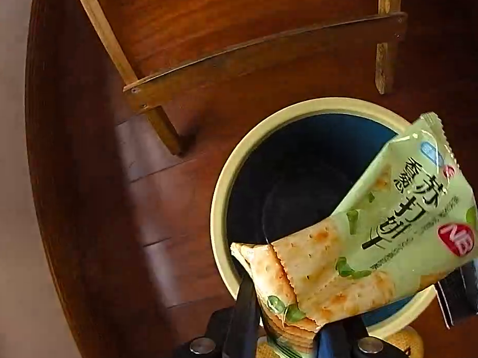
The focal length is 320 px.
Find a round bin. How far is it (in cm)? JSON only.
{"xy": [287, 197], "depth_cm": 53.1}
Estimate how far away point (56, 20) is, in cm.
57.6
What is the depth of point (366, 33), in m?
0.420
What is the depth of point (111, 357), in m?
0.544
